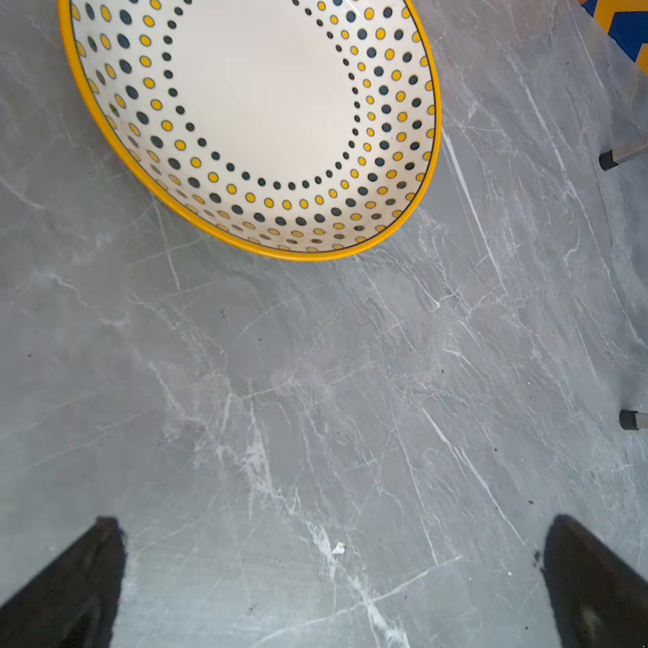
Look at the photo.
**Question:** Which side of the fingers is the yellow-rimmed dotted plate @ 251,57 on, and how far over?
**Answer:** 4.9 cm to the left.

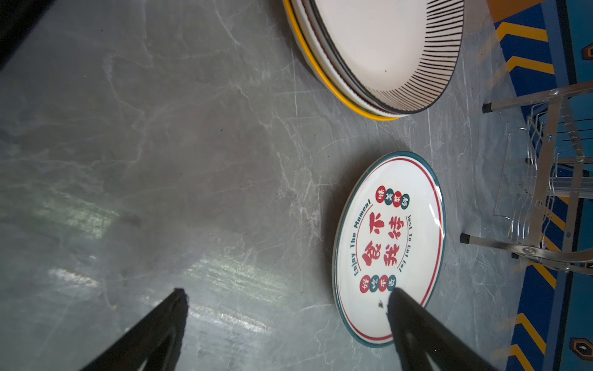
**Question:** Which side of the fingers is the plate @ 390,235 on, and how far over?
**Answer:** 11.7 cm to the right.

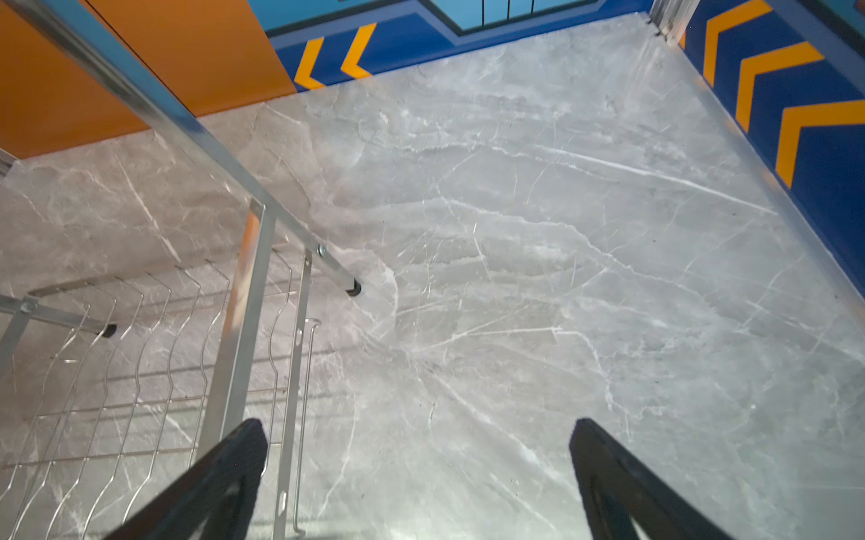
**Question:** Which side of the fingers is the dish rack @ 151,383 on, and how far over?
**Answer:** 29.6 cm to the left.

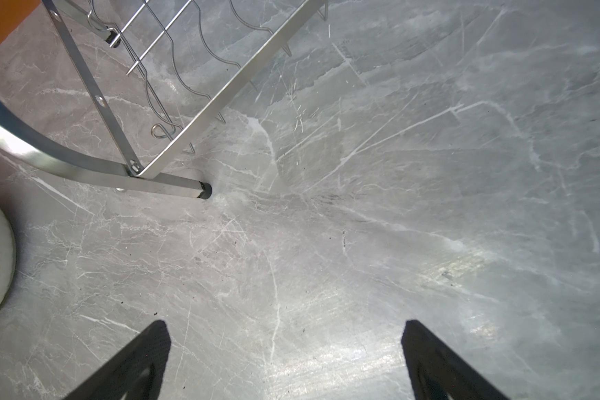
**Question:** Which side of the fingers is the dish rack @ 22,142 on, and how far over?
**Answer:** 13.4 cm to the left.

